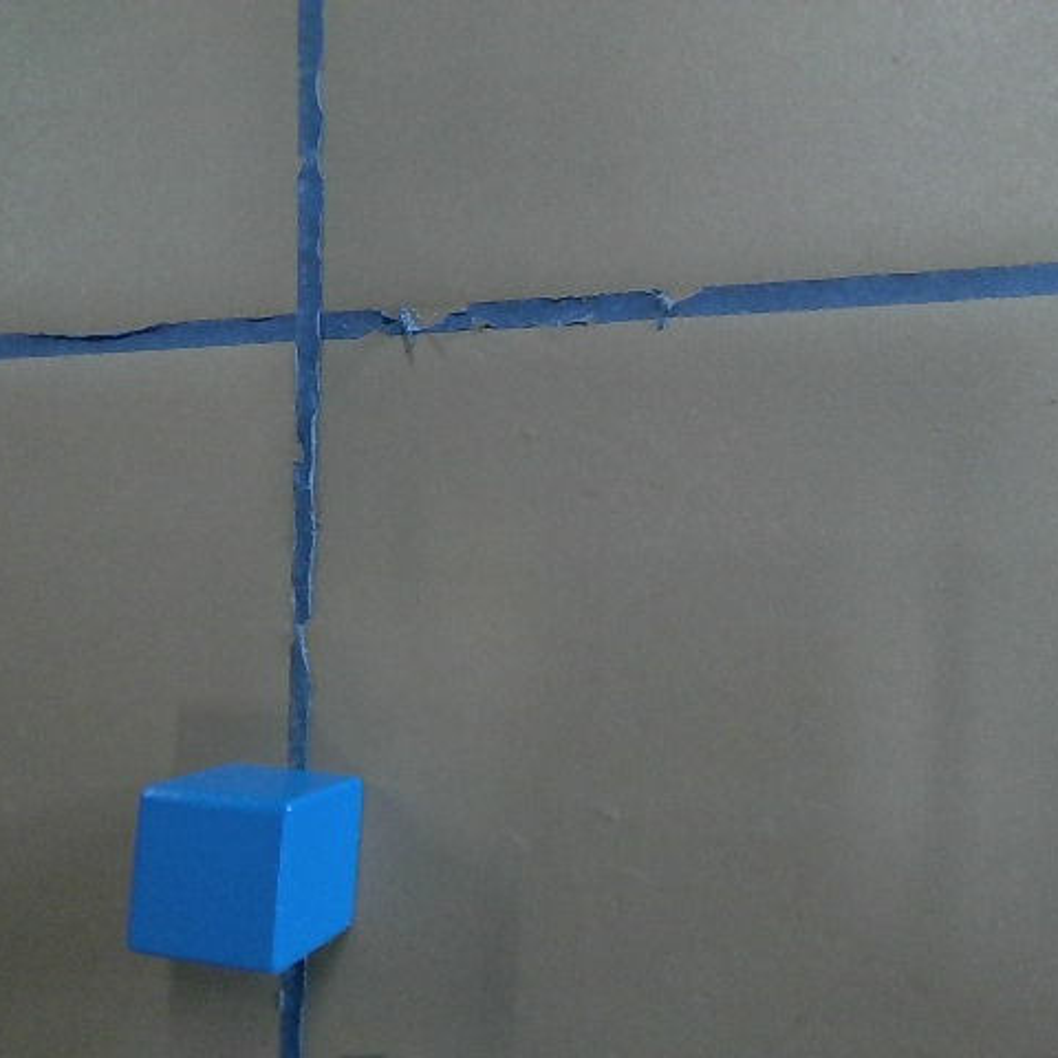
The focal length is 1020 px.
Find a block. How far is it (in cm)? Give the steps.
Location: (245, 847)
Edges: (136, 858), (356, 876)
Apparent size = √((356 - 136)² + (876 - 858)²) = 221 px
Physical size ≈ 6.7 cm
Distance = focal length · physical size / apparent size = 1020 · 6.7 / 221 = 30.9 cm
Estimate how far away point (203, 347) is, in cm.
36.7
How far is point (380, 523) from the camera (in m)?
0.349
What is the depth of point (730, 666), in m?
0.322
